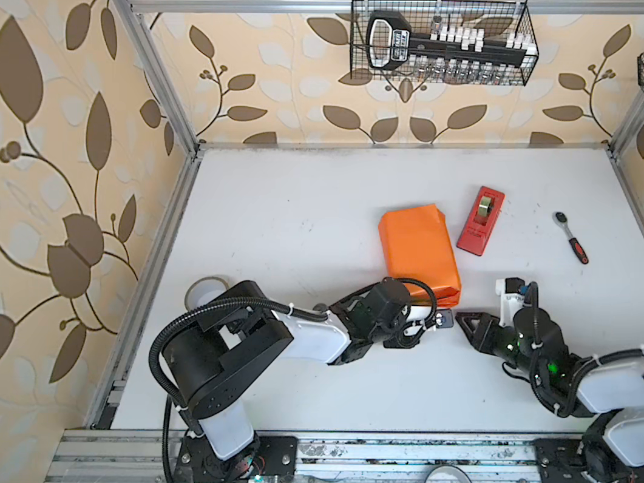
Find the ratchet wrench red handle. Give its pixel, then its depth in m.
(560, 217), 1.061 m
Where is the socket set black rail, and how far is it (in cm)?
(450, 53), 86.0 cm
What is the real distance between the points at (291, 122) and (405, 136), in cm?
31.4
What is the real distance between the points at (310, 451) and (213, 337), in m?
0.397
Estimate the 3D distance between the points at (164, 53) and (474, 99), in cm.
76.1
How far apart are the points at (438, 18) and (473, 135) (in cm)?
47.7
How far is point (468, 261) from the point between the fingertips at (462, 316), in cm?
15.9
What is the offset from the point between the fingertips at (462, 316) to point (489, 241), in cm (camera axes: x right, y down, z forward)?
9.2, -13.4, 14.9
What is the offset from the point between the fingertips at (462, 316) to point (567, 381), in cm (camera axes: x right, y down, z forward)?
10.9, 2.9, -23.7
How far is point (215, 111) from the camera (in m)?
1.187
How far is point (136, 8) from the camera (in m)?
0.934
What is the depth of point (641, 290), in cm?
95.3
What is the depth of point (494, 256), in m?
1.011
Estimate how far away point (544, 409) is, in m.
0.682
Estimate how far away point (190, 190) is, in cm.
115.5
